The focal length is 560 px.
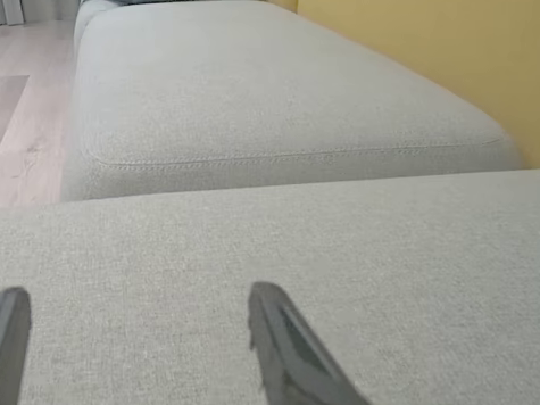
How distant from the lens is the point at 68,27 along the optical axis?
3.14 metres

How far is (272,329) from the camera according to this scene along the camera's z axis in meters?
0.09

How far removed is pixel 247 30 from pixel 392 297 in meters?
0.93

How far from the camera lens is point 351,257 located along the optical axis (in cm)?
37.5

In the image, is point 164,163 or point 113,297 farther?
point 164,163

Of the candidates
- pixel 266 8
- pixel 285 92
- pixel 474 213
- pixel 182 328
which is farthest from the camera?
pixel 266 8

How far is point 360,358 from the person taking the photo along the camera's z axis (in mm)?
290

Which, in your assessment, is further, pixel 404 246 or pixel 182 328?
pixel 404 246

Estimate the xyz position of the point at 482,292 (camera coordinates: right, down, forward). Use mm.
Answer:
(118, 53, 348)

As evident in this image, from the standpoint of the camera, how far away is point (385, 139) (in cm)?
70.7

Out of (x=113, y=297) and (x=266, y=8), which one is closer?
(x=113, y=297)

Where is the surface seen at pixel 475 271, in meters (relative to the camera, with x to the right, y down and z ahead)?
(0.121, 0.043, 0.368)

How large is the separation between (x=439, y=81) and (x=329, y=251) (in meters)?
0.69

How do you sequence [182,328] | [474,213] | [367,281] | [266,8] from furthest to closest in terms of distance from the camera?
[266,8] → [474,213] → [367,281] → [182,328]

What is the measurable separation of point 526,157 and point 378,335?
22.97 inches

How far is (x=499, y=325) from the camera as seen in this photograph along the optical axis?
321mm

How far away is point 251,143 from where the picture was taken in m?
0.67

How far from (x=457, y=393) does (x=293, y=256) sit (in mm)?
131

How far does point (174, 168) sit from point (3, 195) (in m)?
0.80

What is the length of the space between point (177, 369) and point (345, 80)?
2.053 feet

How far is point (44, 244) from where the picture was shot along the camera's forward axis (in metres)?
0.38

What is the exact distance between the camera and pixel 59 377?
0.844 ft

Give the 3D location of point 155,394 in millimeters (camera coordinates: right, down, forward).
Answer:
(-53, 91, 254)
